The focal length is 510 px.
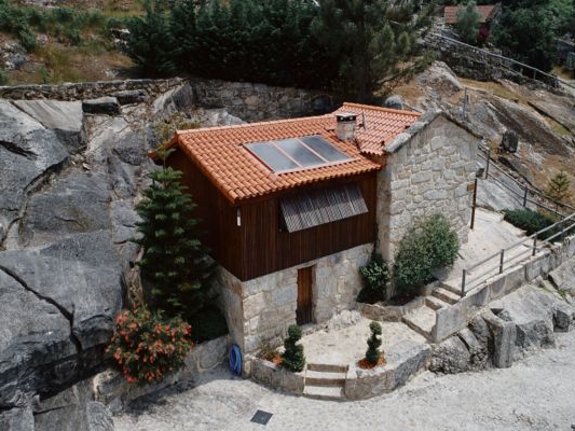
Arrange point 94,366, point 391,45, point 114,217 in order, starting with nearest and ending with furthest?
point 94,366 → point 114,217 → point 391,45

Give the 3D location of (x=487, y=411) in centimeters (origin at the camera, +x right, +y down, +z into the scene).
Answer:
(568, 557, 1446)

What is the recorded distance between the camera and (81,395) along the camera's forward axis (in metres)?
13.6

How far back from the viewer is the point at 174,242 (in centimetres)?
1449

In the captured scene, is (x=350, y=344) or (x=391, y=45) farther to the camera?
(x=391, y=45)

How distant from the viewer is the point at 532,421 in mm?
14323

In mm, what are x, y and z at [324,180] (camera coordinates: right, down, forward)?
(1092, -1041, 15215)

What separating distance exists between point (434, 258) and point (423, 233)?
3.15 ft

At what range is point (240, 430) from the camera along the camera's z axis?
1326cm

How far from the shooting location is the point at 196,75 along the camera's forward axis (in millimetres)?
25130

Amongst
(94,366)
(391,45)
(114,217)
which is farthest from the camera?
(391,45)

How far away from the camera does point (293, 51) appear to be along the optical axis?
2564 cm

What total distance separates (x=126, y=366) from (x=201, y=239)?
437cm

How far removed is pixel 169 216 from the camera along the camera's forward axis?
14.3m

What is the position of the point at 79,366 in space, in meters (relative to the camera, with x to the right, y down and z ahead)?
(-5.49, 4.00, 13.66)

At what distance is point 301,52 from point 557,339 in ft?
56.5

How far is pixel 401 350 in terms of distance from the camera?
15590 mm

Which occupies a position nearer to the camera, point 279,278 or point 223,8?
point 279,278

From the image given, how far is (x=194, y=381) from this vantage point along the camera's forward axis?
587 inches

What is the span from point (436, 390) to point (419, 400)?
2.60 ft

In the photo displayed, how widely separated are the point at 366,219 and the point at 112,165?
9230 millimetres

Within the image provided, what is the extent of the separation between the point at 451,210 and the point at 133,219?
36.9 feet

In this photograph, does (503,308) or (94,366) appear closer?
(94,366)
